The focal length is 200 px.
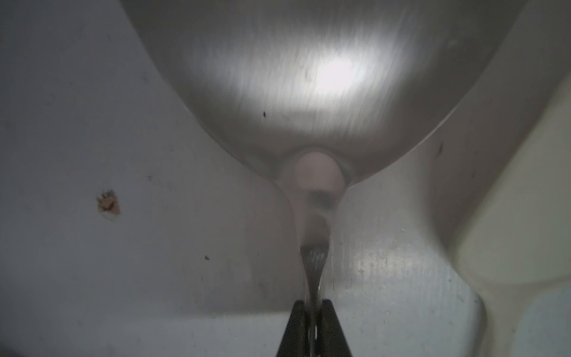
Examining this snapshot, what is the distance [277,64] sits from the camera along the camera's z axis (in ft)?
0.241

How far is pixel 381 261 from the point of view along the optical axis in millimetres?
98

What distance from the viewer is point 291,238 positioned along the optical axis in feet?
0.312

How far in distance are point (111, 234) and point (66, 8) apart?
3.30 inches

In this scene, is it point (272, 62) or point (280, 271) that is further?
point (280, 271)

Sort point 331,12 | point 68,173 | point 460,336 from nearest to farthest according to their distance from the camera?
point 331,12
point 68,173
point 460,336

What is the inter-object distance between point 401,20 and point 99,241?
0.498 feet

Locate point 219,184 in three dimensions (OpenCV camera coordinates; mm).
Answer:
(-36, -2, 89)

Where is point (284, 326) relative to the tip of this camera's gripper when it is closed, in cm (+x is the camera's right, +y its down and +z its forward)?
(-0.9, 1.9, 1.3)

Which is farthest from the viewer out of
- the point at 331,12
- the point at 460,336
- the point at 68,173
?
the point at 460,336

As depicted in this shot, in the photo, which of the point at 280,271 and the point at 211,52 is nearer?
the point at 211,52

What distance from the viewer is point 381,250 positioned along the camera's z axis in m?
0.096

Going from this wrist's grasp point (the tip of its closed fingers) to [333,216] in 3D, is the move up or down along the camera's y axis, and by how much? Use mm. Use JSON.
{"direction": "up", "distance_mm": 39}

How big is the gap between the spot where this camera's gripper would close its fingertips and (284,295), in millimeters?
12

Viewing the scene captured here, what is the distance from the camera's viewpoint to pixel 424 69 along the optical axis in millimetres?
72

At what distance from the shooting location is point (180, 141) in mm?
84

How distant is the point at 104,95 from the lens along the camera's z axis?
0.080 metres

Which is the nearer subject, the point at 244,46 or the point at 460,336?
the point at 244,46

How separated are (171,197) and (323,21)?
90 millimetres

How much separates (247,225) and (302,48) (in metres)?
0.072

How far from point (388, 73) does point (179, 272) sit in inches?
4.86

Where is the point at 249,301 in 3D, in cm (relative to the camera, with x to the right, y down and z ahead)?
(-2.7, 5.5, 10.5)

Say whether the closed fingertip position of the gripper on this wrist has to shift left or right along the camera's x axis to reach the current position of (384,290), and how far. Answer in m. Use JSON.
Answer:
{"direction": "right", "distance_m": 0.043}

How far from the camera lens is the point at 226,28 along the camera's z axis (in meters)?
0.072

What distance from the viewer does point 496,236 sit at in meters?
0.089

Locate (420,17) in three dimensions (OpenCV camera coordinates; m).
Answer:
(0.039, -0.053, 0.065)
